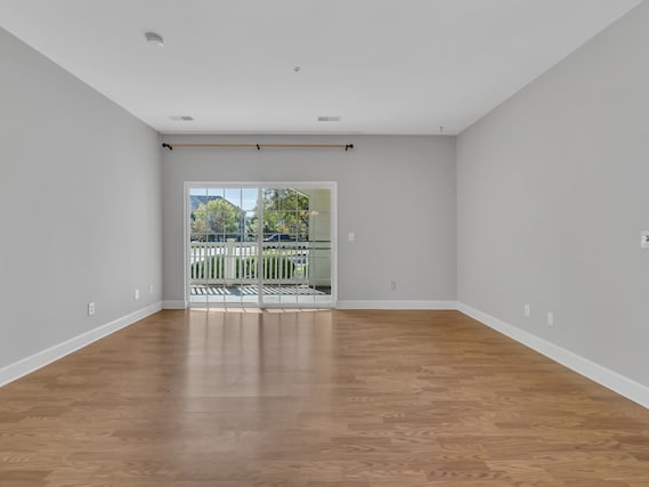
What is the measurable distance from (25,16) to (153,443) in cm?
311

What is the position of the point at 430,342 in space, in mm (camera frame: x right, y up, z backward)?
(1152, -1083, -4040)

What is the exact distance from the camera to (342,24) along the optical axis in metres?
2.81

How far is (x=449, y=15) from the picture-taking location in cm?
272

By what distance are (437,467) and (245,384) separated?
4.94 ft

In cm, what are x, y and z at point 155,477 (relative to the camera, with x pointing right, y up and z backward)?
(-80, -110, -170)

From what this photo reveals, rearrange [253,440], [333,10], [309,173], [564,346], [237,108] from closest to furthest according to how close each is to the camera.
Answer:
[253,440] → [333,10] → [564,346] → [237,108] → [309,173]

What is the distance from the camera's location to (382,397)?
2.61m

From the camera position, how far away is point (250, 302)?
5.95 m

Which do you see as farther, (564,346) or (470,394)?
(564,346)

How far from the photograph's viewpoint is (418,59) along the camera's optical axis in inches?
134

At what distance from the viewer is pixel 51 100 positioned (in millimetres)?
3278

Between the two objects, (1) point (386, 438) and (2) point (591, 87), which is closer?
(1) point (386, 438)

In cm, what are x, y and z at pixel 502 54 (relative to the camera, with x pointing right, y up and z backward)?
(158, 168, -331)

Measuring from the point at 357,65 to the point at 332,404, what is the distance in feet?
9.71

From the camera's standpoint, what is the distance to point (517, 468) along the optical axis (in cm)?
184

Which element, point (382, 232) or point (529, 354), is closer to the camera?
point (529, 354)

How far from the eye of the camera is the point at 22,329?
2910mm

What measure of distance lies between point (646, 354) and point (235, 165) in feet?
17.1

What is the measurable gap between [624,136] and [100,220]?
4.93 metres

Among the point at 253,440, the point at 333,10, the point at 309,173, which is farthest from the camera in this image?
the point at 309,173

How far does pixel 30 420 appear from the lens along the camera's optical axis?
2196 millimetres

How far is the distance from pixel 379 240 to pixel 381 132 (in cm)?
168
